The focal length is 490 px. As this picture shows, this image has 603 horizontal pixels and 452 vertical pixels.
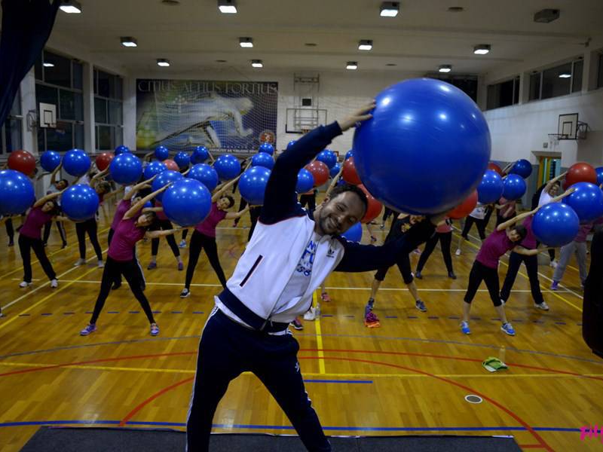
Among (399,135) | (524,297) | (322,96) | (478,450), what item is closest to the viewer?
(399,135)

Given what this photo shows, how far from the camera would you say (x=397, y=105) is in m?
2.08

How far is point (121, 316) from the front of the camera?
605 centimetres

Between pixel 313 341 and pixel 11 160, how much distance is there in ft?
21.4

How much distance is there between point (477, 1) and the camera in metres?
9.71

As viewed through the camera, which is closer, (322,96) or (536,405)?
(536,405)

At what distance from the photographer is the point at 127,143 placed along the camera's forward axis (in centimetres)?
2032

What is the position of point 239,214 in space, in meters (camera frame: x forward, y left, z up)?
(6.71, 0.86, 0.16)

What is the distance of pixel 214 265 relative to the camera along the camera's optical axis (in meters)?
6.77

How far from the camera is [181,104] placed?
19.9 meters

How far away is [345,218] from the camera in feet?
7.41

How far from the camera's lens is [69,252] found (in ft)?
29.5

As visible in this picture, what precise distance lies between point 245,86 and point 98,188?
1373 centimetres

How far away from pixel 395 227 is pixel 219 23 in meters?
9.04

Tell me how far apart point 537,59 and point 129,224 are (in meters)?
14.0

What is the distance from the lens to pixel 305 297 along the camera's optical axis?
2328 mm

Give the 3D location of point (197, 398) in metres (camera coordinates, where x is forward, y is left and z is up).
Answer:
(2.37, 0.51, -0.84)

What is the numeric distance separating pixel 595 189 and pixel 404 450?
4434mm

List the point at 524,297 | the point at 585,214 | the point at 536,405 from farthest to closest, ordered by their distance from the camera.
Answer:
the point at 524,297 → the point at 585,214 → the point at 536,405

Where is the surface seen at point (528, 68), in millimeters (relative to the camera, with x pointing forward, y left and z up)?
(15435, -7196, 4976)

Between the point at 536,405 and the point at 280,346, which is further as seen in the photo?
the point at 536,405

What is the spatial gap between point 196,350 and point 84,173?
5.11 meters

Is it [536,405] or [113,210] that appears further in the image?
[113,210]
